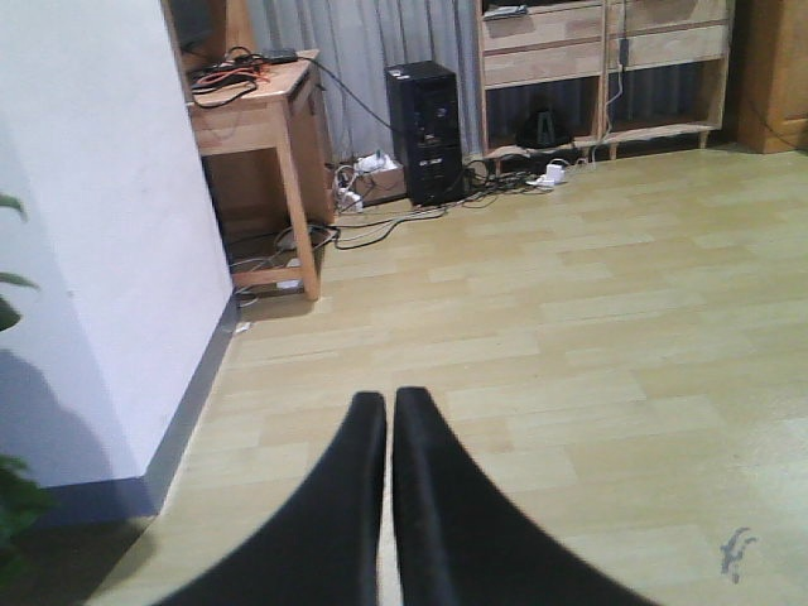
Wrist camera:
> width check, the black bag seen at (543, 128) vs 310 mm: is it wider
No
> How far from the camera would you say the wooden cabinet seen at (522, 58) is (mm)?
2958
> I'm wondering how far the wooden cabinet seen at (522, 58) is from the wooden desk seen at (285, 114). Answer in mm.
1444
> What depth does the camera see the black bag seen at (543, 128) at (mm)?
3136
